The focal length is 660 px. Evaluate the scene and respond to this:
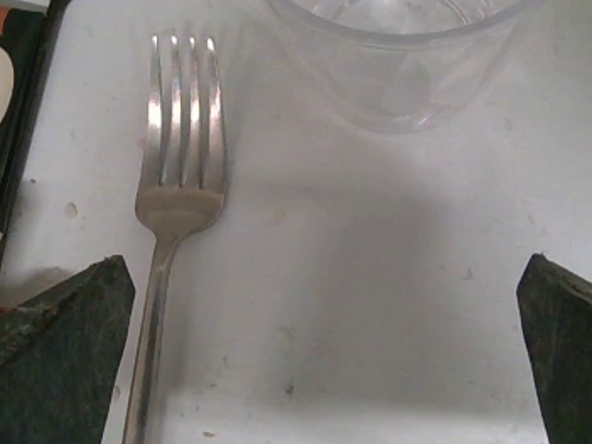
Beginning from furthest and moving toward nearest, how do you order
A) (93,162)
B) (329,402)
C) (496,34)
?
(93,162), (329,402), (496,34)

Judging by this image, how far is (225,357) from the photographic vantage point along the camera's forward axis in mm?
185

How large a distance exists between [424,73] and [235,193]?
77mm

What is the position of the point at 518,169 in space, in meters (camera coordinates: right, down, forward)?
(0.063, -0.015, 0.187)

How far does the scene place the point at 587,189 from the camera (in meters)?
0.183

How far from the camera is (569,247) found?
0.180m

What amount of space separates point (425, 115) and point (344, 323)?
6.1cm

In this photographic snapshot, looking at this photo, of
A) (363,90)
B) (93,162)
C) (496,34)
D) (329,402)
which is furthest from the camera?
(93,162)

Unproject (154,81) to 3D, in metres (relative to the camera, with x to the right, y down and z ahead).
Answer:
(-0.044, -0.043, 0.201)

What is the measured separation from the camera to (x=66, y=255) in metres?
0.197

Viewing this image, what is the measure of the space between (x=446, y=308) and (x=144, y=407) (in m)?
0.087

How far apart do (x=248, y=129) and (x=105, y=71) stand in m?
0.053

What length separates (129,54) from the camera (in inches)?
8.33

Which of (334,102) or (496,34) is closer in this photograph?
(496,34)

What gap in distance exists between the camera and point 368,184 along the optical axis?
191 mm

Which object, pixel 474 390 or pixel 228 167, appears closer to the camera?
pixel 474 390

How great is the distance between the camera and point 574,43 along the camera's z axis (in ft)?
0.634

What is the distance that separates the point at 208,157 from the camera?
0.197m

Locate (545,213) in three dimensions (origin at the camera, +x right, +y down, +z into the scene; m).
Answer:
(0.069, -0.002, 0.183)

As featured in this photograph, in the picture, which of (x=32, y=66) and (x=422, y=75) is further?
(x=32, y=66)

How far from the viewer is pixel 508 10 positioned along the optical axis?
0.393 feet

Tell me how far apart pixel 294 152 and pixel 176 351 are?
67 mm

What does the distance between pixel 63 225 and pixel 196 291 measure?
47 millimetres
